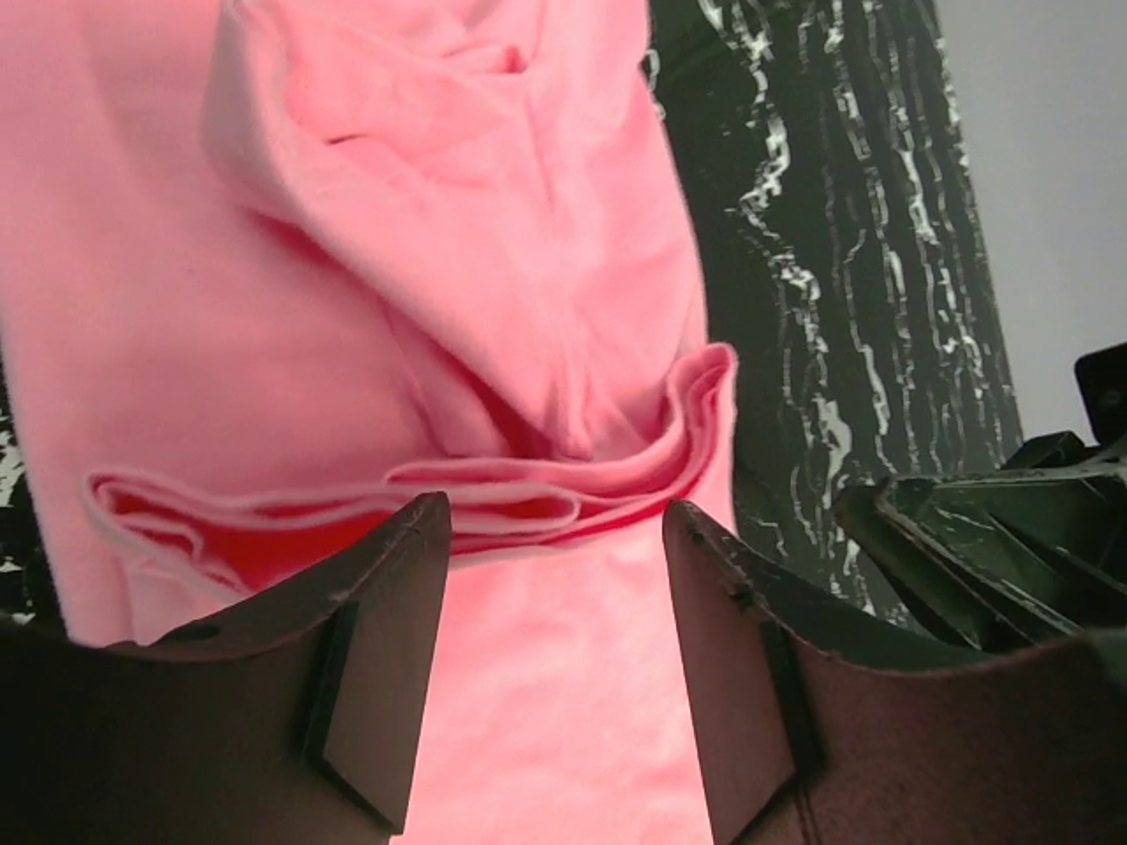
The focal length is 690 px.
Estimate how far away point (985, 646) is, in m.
0.247
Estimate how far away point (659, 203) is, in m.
0.256
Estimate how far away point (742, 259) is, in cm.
32.0
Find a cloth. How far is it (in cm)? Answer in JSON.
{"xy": [346, 256], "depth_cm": 14.0}
